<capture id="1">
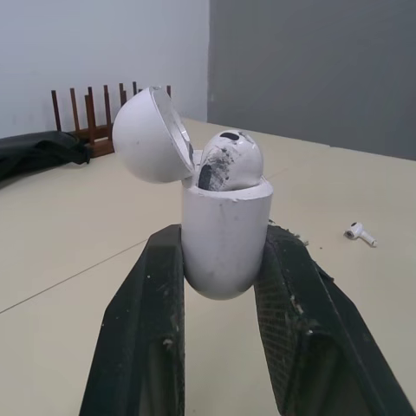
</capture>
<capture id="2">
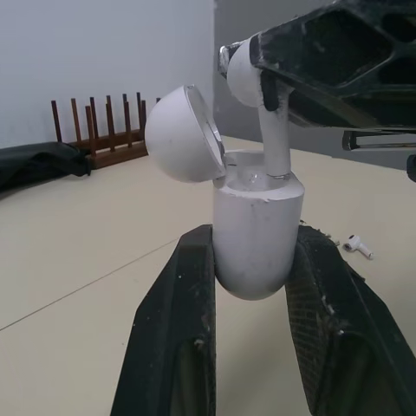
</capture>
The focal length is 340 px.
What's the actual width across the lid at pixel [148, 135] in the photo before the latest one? Around 0.6 in.
